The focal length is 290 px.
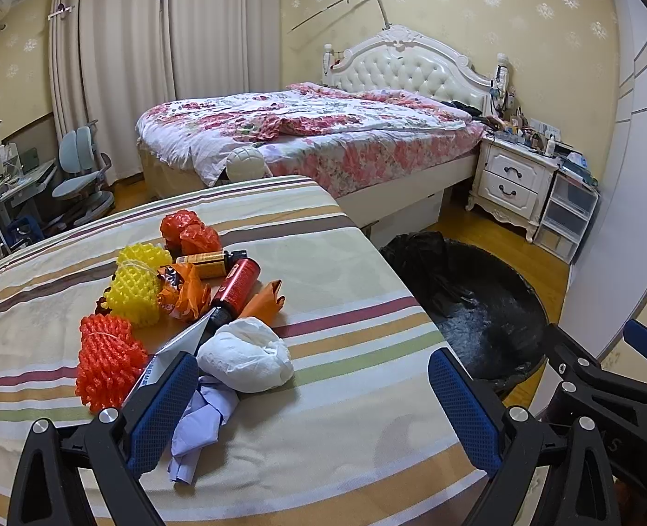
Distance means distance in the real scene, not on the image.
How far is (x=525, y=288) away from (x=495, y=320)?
0.234ft

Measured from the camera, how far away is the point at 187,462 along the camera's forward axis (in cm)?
11.5

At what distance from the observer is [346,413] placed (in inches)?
6.27

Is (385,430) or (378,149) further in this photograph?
(378,149)

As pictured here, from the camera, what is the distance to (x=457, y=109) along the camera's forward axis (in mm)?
1465

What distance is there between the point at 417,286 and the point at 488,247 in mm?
1278

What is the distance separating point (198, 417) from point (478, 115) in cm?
215.2

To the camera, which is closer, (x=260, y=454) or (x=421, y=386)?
(x=260, y=454)

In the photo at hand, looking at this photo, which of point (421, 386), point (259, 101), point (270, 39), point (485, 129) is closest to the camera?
point (421, 386)

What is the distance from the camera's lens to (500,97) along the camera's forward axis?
1.505m

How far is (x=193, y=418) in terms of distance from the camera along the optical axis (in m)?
0.131

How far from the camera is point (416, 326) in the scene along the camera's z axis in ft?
0.721

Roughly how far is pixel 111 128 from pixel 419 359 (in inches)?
116.70

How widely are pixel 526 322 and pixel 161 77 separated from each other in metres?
3.072

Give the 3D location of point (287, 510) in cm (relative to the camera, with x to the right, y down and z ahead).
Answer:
(-1.8, 13.1, 10.8)

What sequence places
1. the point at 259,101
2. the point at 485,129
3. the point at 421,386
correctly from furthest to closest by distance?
the point at 259,101 > the point at 485,129 > the point at 421,386

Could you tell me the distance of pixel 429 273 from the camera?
0.456m

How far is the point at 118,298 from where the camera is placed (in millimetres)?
173

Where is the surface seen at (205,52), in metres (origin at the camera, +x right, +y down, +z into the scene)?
(-1.151, -2.140, 2.100)

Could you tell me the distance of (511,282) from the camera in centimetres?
38.7

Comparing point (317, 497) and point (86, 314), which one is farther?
point (86, 314)

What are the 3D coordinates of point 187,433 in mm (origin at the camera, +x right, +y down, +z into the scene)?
(-74, 93, 122)

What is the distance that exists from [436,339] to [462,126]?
155.9cm
